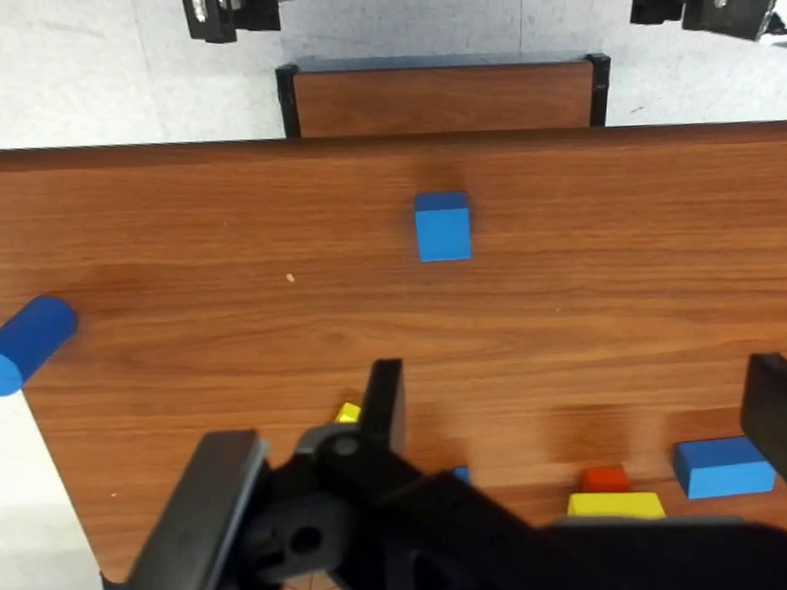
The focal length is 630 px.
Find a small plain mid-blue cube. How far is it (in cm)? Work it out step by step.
Position in the image: (441, 215)
Opposite edges: (440, 193), (445, 260)
Apparent size = sqrt((445 - 440)^2 + (260 - 193)^2) = 67 px
True size: about 3.7 cm
Depth = focal length * true size / apparent size = 630 * 3.7 / 67 = 34.8 cm
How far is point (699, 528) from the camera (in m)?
0.097
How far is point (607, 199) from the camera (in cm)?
36.2
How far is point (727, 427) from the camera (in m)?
0.449
